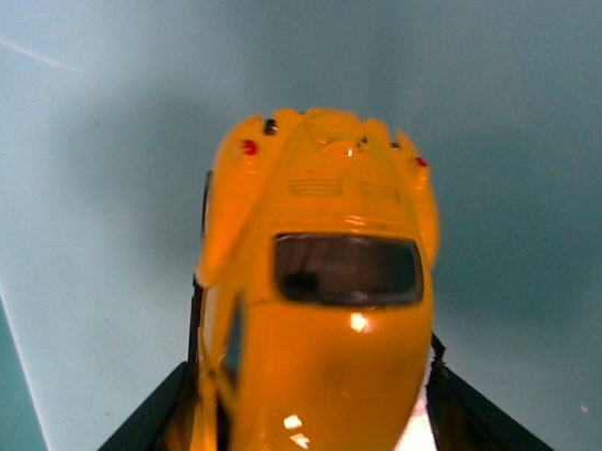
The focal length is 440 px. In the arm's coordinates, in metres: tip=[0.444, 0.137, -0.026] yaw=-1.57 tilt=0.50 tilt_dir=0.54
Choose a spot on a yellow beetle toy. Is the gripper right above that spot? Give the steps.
Yellow beetle toy: at (324, 300)
Going straight down, the gripper lands at: (300, 364)
Gap right in the image ≈ 0.009 m
Gap up in the image ≈ 0.020 m
Image right, in the arm's axes = (cos(yaw), sin(yaw)) = (cos(-1.57), sin(-1.57)) = (0.001, -1.000)
Image up, in the arm's axes = (-sin(yaw), cos(yaw)) = (1.000, 0.001)
Move = gap right · image right + gap up · image up = 0.009 · (0.001, -1.000) + 0.020 · (1.000, 0.001) = (0.020, -0.009) m
Target = tip + move = (0.444, 0.137) + (0.020, -0.009) = (0.464, 0.128) m
Length of the move = √(0.020² + (-0.009)²) = 0.022 m
Lined up (within 0.02 m)? 0.022 ≥ 0.02, so no
